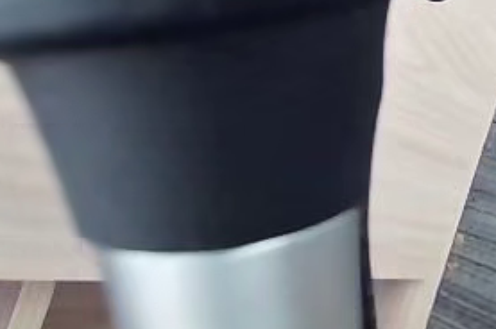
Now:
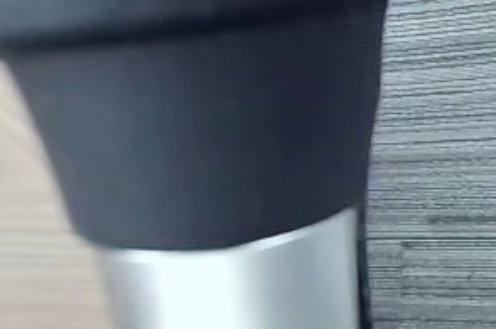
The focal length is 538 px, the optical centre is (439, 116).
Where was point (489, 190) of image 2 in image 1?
out of view
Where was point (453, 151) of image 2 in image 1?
out of view
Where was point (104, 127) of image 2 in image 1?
on the gripper
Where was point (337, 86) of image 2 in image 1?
on the gripper
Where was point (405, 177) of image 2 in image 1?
out of view
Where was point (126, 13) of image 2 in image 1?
on the gripper
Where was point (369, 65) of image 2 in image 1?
on the gripper
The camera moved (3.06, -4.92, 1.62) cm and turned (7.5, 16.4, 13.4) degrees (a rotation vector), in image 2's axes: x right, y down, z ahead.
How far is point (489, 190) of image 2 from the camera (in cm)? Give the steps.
In image 1: out of view, so can't triangulate
Estimated depth ≈ 64.2 cm
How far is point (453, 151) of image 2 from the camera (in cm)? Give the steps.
In image 1: out of view, so can't triangulate
Estimated depth ≈ 66.8 cm
